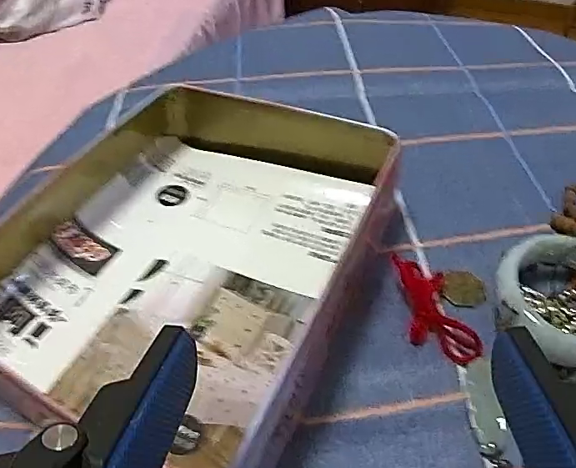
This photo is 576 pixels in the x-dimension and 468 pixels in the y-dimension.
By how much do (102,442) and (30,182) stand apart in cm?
27.4

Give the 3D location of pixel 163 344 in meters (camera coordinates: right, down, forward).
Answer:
(-0.027, 0.023, 0.106)

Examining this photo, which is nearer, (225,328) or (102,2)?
(225,328)

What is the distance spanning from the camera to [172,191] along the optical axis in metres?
0.293

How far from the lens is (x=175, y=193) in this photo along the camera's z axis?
0.961ft

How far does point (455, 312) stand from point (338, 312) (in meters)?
0.064

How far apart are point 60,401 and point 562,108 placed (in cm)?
37.8

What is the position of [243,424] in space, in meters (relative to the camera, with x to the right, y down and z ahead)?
(-0.018, 0.074, 0.190)

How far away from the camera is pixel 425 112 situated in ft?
1.134

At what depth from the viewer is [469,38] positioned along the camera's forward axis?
422 millimetres

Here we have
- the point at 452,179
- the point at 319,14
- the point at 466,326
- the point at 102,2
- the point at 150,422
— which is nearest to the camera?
the point at 150,422

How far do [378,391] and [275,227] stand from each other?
0.106 metres

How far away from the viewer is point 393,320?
0.229m

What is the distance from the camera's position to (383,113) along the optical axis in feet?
1.134

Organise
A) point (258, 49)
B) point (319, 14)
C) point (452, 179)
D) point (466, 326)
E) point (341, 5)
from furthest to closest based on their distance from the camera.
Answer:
point (341, 5) > point (319, 14) > point (258, 49) > point (452, 179) > point (466, 326)

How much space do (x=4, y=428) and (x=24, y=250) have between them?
86 millimetres

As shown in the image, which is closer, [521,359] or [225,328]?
[521,359]

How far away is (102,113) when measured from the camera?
0.352 m

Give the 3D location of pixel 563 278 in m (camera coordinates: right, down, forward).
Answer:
(0.141, 0.025, 0.239)

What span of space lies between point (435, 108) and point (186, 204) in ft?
0.619

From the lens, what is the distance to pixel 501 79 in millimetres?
373

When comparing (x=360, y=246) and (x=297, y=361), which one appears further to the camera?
(x=360, y=246)

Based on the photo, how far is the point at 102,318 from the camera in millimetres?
226
